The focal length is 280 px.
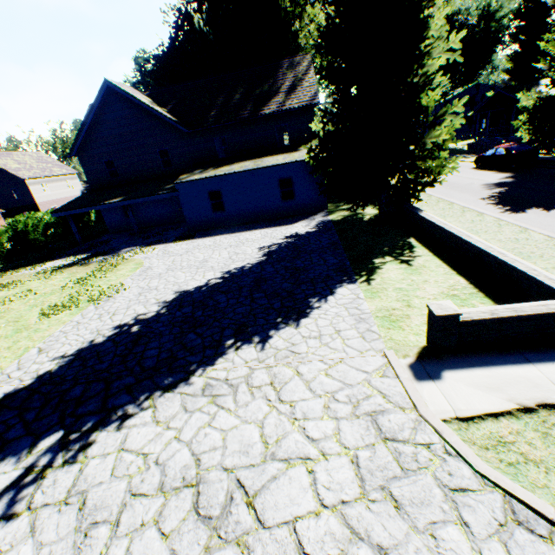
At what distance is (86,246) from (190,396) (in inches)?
858

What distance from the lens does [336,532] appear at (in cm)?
319

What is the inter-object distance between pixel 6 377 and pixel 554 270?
1464cm

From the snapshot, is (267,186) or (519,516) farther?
(267,186)

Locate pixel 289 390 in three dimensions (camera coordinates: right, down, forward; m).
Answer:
(0.22, 2.13, 5.21)

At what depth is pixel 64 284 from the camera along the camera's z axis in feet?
45.2

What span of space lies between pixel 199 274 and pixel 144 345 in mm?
4748

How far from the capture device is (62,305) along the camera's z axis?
11172 mm

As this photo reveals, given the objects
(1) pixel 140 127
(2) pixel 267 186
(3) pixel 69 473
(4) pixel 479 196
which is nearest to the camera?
(3) pixel 69 473

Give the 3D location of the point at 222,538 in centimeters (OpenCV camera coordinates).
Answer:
(-66, 313, 334)

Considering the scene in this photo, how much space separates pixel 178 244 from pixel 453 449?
16.8 m

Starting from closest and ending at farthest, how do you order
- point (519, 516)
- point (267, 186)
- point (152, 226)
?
point (519, 516)
point (267, 186)
point (152, 226)

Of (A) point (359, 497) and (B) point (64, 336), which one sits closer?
(A) point (359, 497)

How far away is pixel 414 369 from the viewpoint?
5090 mm

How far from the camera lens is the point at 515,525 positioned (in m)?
2.99

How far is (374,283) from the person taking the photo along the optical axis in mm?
8523

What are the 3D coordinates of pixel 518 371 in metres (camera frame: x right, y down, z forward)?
(4.04, 1.58, 4.66)

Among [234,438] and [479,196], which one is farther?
[479,196]

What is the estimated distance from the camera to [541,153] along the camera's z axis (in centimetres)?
2373

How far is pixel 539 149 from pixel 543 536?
31962mm

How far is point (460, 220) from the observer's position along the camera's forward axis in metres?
12.1

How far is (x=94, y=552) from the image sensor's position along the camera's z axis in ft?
11.2

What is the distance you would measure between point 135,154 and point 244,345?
23306 mm
